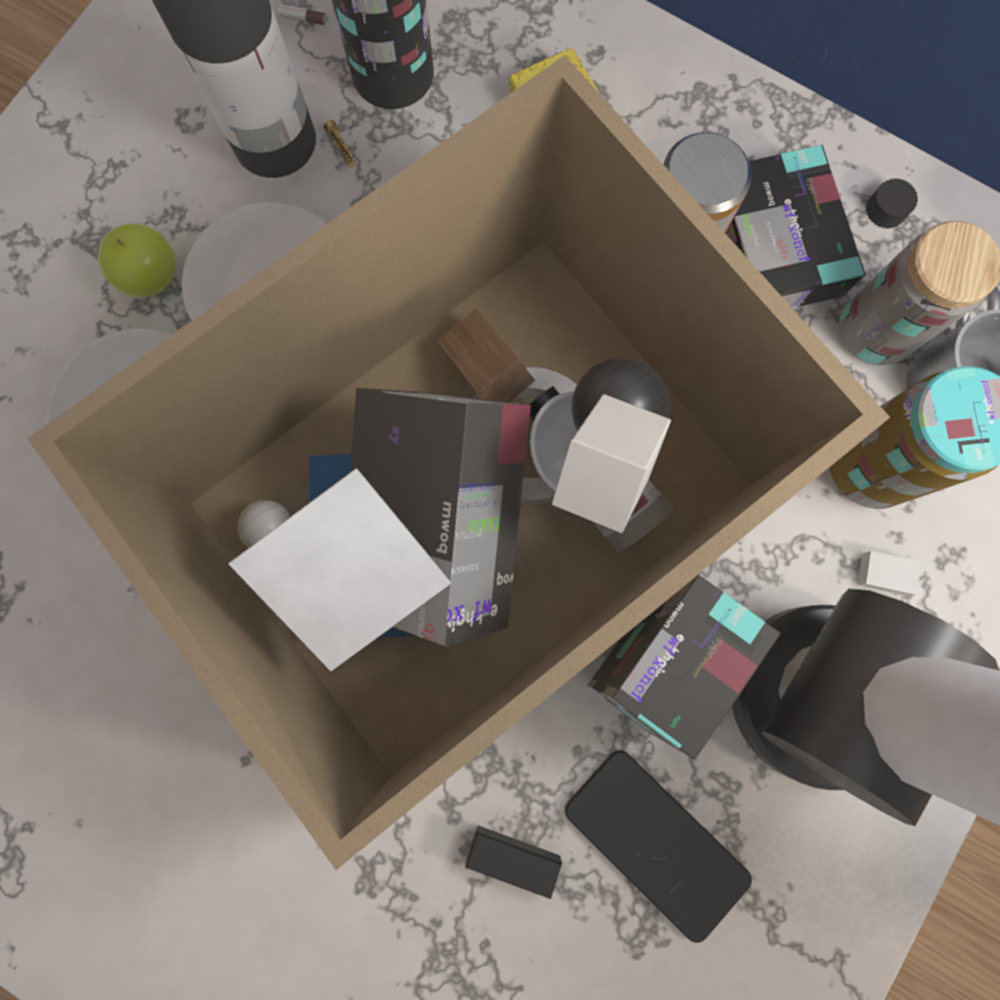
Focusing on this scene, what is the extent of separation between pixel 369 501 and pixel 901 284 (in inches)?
16.51

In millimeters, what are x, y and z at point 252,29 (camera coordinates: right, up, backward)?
(-174, 331, -586)

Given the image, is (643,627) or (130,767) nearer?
(643,627)

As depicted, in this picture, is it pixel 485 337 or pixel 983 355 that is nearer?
pixel 485 337

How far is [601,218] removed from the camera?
605mm

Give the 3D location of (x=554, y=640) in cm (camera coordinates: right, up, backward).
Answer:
(4.4, -11.4, -67.5)

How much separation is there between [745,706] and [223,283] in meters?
0.559

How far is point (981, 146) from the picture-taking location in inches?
37.00

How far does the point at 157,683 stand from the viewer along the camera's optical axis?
2.204ft

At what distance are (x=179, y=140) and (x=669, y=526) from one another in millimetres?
557

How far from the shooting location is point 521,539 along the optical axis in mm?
689

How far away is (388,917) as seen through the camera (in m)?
0.642

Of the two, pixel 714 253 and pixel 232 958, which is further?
pixel 232 958

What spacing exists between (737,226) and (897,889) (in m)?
0.544

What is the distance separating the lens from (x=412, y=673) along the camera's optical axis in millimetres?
671

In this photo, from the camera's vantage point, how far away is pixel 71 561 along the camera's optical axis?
688 mm

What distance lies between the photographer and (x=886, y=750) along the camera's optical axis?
0.500m
